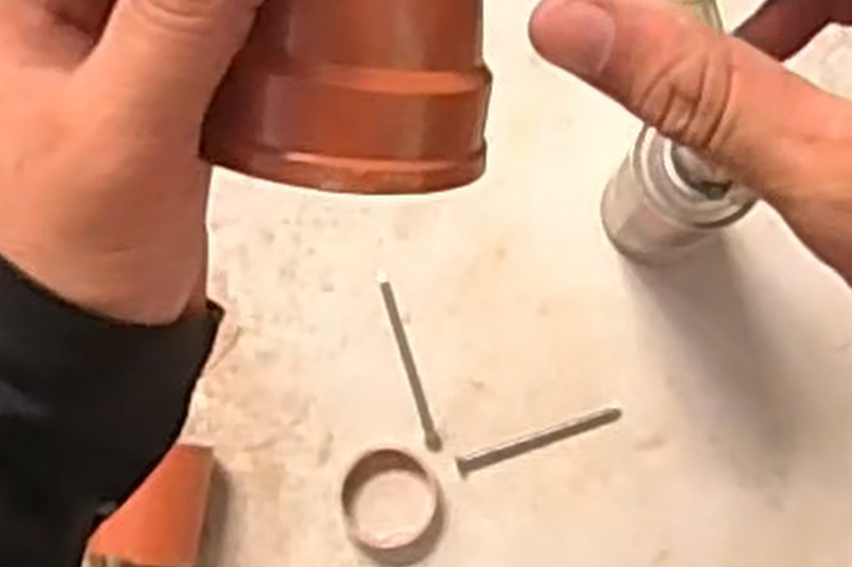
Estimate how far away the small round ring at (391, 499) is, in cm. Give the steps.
Opposite edges: (391, 445), (391, 566)
True size: about 7.0 cm
Size in the image = 566 - 445 = 121 px
Focal length: about 1300 px
Depth = focal length * true size / size in the image = 1300 * 7.0 / 121 = 75.2 cm
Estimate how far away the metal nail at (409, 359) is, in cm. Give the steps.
Opposite edges: (384, 279), (436, 453)
True size: about 10.8 cm
Size in the image = sqrt((436 - 384)^2 + (453 - 279)^2) = 182 px
Depth = focal length * true size / size in the image = 1300 * 10.8 / 182 = 77.1 cm
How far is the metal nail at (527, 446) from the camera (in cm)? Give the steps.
Opposite edges: (454, 470), (622, 414)
True size: about 10.5 cm
Size in the image = sqrt((622 - 454)^2 + (470 - 414)^2) = 177 px
Depth = focal length * true size / size in the image = 1300 * 10.5 / 177 = 77.1 cm
